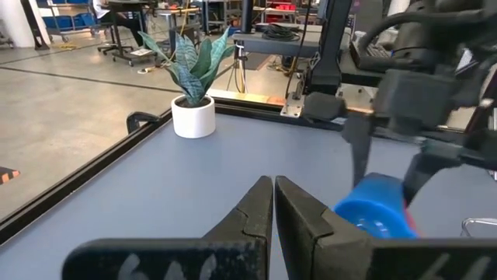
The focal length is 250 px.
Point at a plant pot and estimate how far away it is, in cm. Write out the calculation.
Position in the image: (194, 120)
Opposite edges: (172, 117), (214, 115)
Size in the image = sqrt((214 - 172)^2 + (117 - 115)^2) = 42 px
Physical size: about 9.7 cm
Depth = focal length * physical size / size in the image = 250 * 9.7 / 42 = 57.7 cm
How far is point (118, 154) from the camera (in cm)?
51.7
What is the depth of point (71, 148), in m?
2.16
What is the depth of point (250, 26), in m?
1.07
